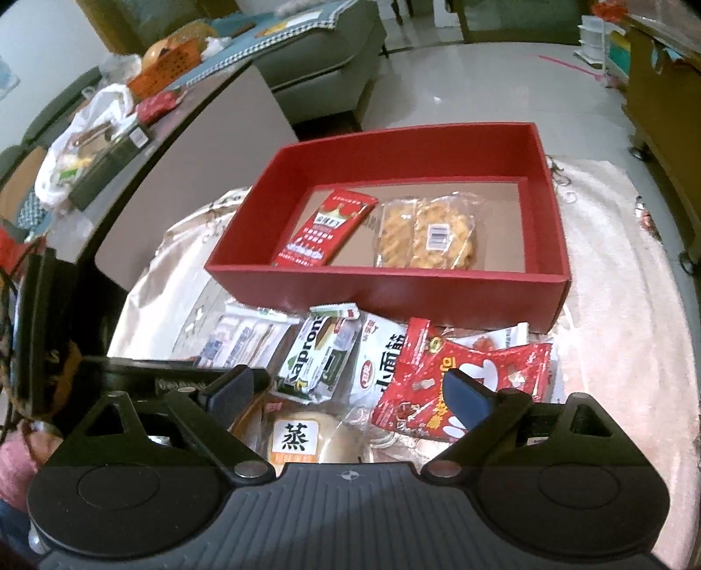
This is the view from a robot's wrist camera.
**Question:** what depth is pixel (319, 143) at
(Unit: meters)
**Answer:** ~0.334 meters

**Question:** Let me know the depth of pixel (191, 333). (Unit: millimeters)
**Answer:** ~333 millimeters

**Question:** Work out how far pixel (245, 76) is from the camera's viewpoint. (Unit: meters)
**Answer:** ~0.578 meters

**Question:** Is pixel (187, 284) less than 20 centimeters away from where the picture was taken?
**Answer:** No

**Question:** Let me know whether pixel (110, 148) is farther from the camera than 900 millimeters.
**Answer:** No

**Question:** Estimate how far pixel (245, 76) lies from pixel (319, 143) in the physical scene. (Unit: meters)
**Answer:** ~0.448 meters

